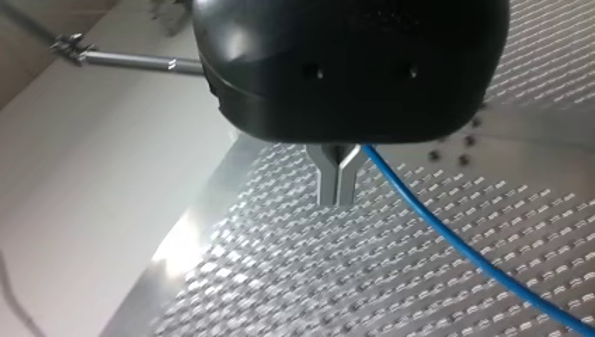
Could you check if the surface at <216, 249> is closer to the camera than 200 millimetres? no
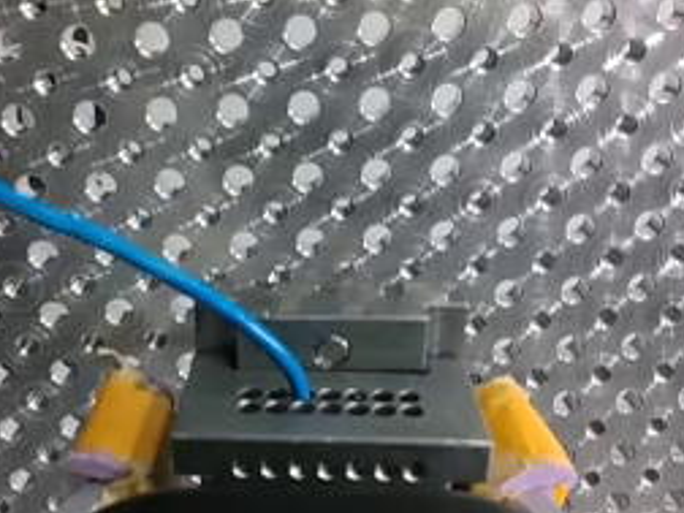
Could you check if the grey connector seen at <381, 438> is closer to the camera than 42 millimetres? no
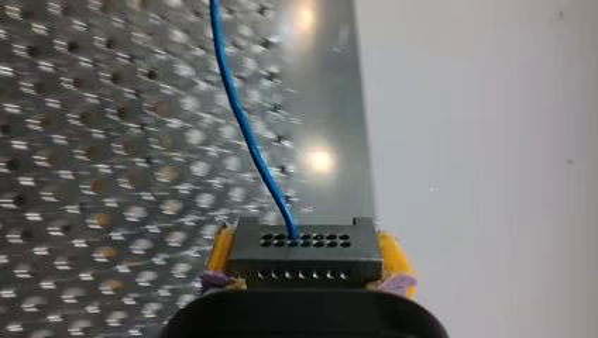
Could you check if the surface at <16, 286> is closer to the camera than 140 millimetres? no
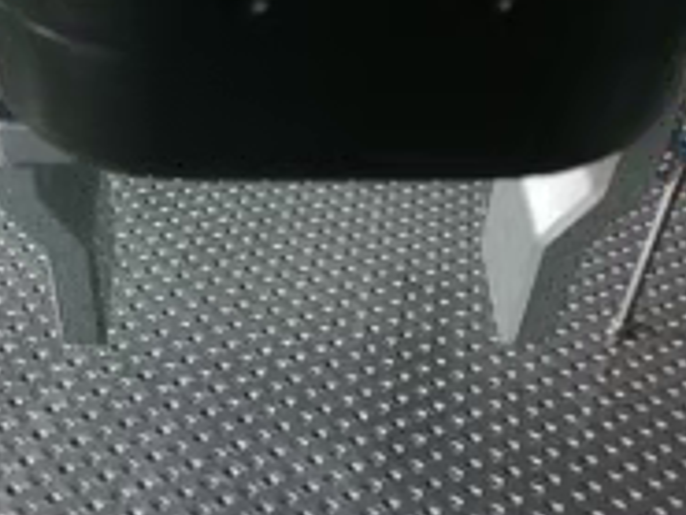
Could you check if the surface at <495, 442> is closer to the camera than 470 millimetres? no
